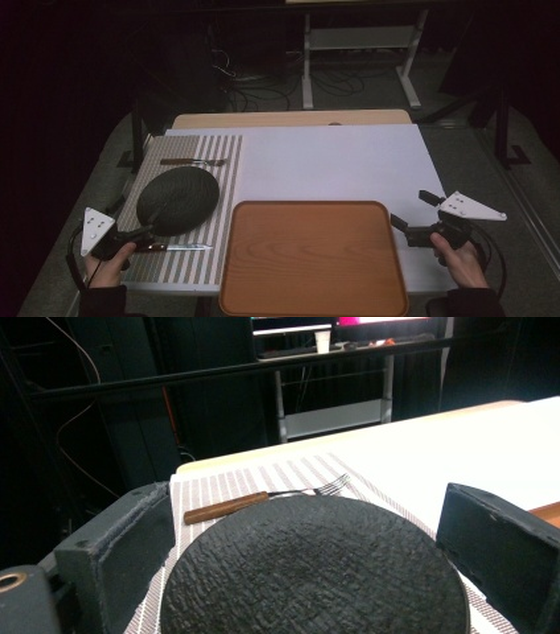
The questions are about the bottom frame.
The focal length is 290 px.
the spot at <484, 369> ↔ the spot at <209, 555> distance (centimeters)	152.8
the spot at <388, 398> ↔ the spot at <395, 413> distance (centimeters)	11.5
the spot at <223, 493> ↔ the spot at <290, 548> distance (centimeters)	16.1
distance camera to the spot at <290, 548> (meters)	0.253
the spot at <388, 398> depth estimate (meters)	1.837
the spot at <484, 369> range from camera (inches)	50.5
